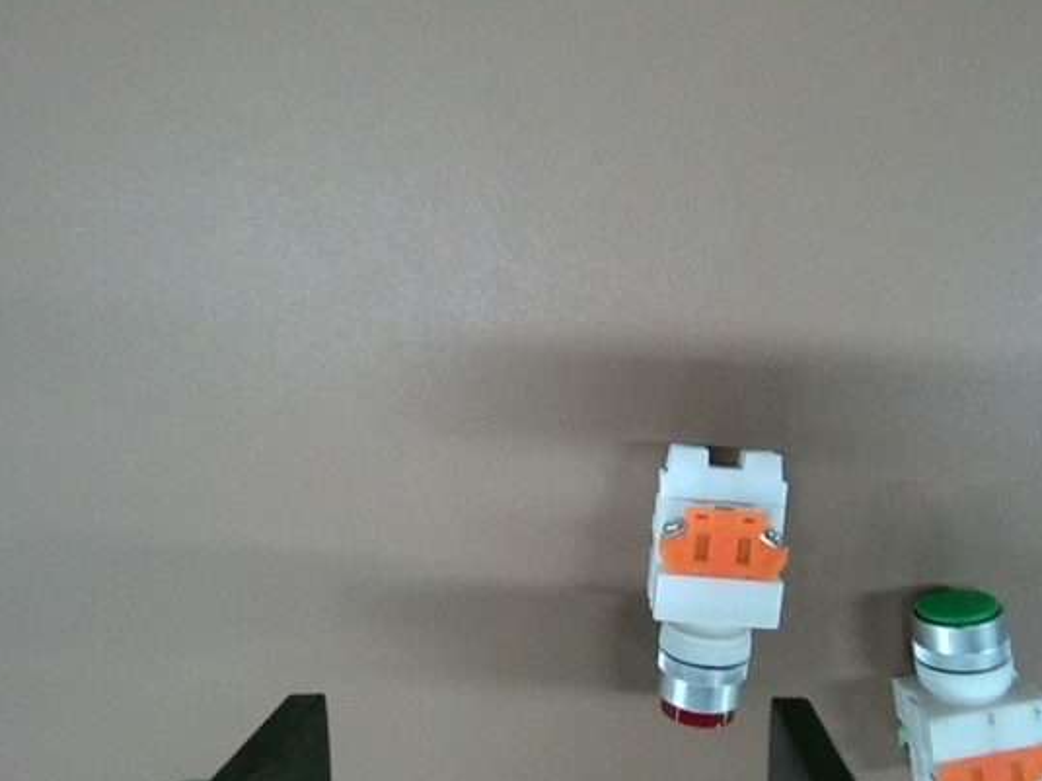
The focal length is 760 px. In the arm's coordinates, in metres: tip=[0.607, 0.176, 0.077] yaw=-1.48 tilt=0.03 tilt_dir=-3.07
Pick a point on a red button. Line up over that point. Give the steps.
Red button: at (717, 583)
Going straight down, the gripper lands at: (565, 613)
Gap right in the image ~ 0.046 m
Gap up in the image ~ 0.018 m
Image right, in the arm's axes = (cos(yaw), sin(yaw)) = (cos(-1.48), sin(-1.48)) = (0.091, -0.996)
Image up, in the arm's axes = (-sin(yaw), cos(yaw)) = (0.996, 0.091)
Move = gap right * image right + gap up * image up = 0.046 * (0.091, -0.996) + 0.018 * (0.996, 0.091) = (0.022, -0.044) m
New position = tip + move = (0.607, 0.176) + (0.022, -0.044) = (0.629, 0.132) m
Length of the move = sqrt(0.022**2 + (-0.044)**2) = 0.049 m
Lined up before moving (within 0.02 m)? 0.049 >= 0.02, so no
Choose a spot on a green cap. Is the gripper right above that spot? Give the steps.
Green cap: at (959, 608)
Going straight down, the gripper lands at: (565, 613)
Gap right in the image ~ 0.123 m
Gap up in the image ~ 0.005 m
Image right, in the arm's axes = (cos(yaw), sin(yaw)) = (cos(-1.48), sin(-1.48)) = (0.091, -0.996)
Image up, in the arm's axes = (-sin(yaw), cos(yaw)) = (0.996, 0.091)
Move = gap right * image right + gap up * image up = 0.123 * (0.091, -0.996) + 0.005 * (0.996, 0.091) = (0.016, -0.122) m
New position = tip + move = (0.607, 0.176) + (0.016, -0.122) = (0.623, 0.054) m
Length of the move = sqrt(0.016**2 + (-0.122)**2) = 0.123 m
Lined up (within 0.02 m)? 0.123 >= 0.02, so no
